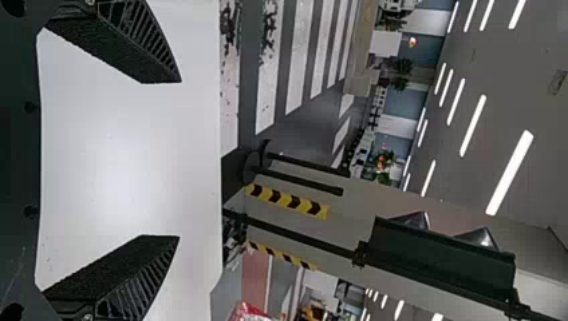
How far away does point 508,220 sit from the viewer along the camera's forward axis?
269.8 centimetres

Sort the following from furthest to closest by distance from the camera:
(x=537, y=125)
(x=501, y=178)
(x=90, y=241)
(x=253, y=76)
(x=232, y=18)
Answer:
(x=501, y=178) → (x=537, y=125) → (x=253, y=76) → (x=232, y=18) → (x=90, y=241)

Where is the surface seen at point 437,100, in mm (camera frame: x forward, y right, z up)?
(10537, 5589, 2129)

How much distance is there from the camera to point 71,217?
381 millimetres

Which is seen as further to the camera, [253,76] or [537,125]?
[537,125]

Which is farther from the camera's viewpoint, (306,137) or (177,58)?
(306,137)

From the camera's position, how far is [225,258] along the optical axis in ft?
8.565

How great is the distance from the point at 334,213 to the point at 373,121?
43.168 ft

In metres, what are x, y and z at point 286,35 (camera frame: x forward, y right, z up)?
(2.758, 0.018, 1.181)

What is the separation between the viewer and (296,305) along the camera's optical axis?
8.454 m

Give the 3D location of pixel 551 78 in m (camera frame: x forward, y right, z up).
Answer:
(3.250, 3.013, 0.916)

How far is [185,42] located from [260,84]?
2.078m

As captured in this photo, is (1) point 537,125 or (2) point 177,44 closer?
(2) point 177,44

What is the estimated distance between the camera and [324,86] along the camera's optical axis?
185.77 inches

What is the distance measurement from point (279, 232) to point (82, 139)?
5.001 feet

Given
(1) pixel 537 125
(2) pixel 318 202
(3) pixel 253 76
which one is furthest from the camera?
(1) pixel 537 125

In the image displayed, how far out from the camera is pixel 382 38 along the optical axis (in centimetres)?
787.8

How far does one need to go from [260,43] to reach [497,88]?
4.551 meters

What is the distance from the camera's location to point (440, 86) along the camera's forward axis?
1101.9 centimetres

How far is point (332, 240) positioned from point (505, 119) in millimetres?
3435

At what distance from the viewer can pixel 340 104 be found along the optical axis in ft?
21.787

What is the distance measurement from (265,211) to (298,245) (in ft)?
1.458

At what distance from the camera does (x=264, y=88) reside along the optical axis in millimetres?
2619
